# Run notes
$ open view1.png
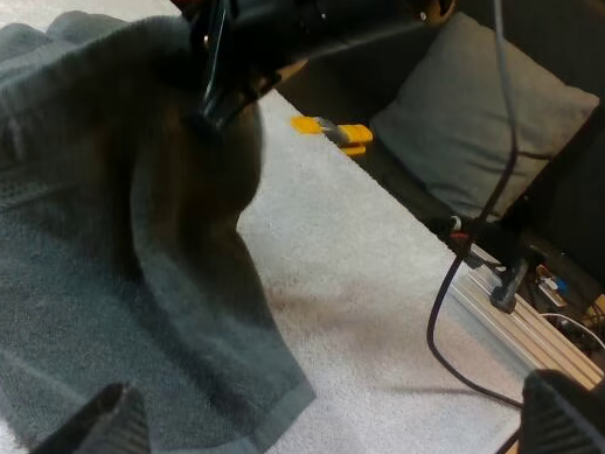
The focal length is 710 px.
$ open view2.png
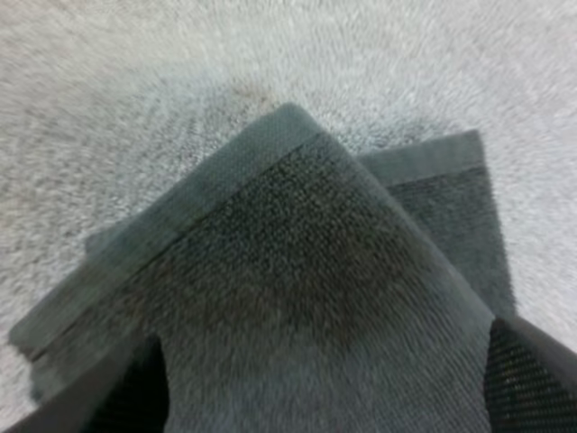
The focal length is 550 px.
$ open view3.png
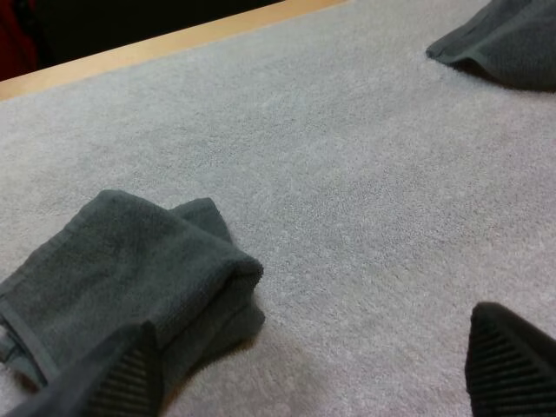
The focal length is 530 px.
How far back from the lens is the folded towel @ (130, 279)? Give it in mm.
367
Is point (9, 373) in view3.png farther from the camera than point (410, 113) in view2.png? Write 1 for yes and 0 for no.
1
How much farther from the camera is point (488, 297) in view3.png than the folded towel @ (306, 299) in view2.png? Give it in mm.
189
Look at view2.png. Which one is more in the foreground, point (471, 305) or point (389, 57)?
point (471, 305)
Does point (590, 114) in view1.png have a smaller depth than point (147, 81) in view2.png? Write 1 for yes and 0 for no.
0
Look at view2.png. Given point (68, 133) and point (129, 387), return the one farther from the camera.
point (68, 133)
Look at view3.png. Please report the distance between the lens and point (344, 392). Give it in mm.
337
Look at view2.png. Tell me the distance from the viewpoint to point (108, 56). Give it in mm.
220
